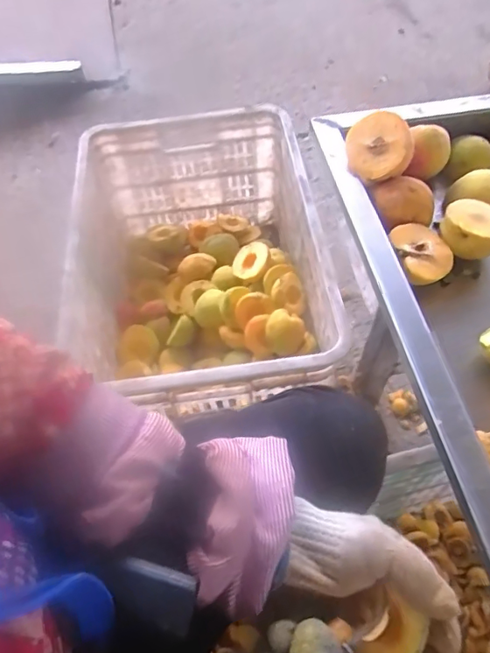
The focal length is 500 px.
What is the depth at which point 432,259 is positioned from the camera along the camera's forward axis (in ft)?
1.54

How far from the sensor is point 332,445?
376 millimetres

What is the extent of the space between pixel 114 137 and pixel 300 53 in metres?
1.06

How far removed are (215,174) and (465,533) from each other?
2.373 feet

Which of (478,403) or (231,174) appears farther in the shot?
(231,174)

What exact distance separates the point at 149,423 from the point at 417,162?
401 millimetres

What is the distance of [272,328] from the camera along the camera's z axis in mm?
693

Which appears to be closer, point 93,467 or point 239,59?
point 93,467

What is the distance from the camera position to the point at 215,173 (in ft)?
3.13

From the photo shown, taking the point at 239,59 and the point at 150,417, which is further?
the point at 239,59

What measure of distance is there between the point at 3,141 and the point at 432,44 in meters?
1.25

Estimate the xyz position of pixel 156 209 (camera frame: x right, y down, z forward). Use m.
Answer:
(-0.177, -0.232, 1.000)

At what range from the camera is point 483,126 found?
0.58 metres

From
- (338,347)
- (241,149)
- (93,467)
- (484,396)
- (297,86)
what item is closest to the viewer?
(93,467)

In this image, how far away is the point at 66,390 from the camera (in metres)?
0.28

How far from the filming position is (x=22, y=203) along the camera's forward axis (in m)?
1.26

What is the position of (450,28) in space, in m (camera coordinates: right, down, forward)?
(0.620, -0.900, 1.521)

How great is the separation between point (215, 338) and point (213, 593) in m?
0.50

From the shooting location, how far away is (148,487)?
28.7 centimetres

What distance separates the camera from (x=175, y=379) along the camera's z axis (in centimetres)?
57.1

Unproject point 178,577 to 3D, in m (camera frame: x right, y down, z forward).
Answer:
(-0.037, 0.140, 0.282)

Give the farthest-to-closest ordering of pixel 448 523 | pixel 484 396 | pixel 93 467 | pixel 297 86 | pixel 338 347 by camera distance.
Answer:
pixel 297 86, pixel 448 523, pixel 338 347, pixel 484 396, pixel 93 467

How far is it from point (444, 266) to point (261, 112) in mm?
538
